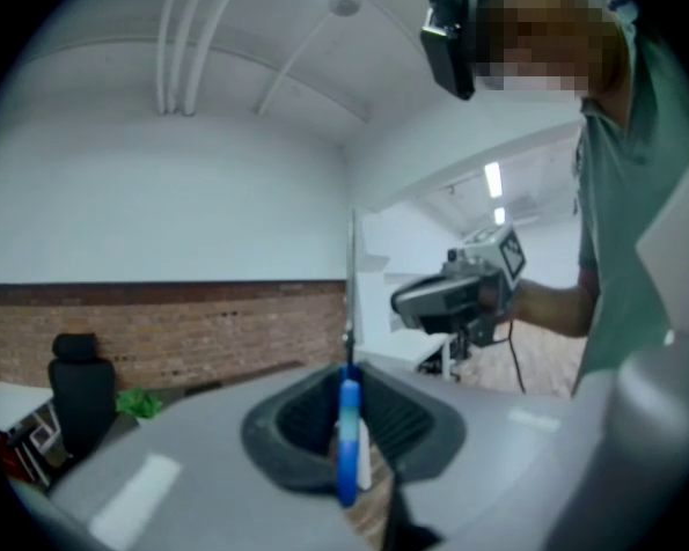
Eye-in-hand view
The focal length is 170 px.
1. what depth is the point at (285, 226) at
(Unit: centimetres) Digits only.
127.2
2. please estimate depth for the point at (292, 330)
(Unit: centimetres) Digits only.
131.4
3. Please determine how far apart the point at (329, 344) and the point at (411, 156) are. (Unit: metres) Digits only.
1.769
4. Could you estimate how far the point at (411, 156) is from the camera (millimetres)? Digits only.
1218
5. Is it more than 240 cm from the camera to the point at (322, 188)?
nope
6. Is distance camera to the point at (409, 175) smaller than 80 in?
yep
